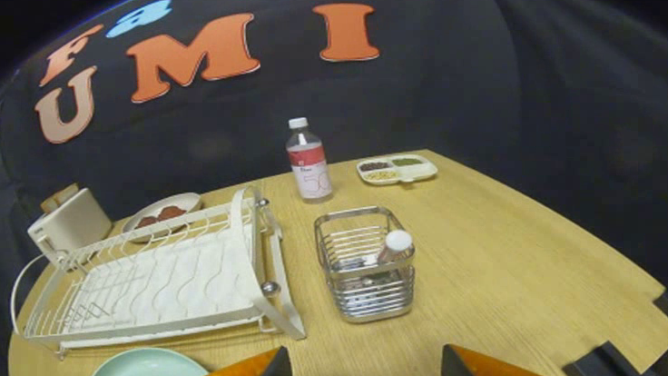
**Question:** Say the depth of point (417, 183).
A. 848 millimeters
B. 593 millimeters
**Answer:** B.

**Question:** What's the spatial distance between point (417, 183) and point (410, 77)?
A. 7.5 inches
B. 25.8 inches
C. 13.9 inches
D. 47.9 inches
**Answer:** C.

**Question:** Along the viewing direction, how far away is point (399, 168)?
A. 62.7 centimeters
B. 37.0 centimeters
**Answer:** A.

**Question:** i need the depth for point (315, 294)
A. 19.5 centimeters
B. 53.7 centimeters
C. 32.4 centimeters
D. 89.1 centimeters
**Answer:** C.

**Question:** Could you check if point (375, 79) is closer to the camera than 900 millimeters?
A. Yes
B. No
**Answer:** A.

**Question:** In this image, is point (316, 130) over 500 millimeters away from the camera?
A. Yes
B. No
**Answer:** A.

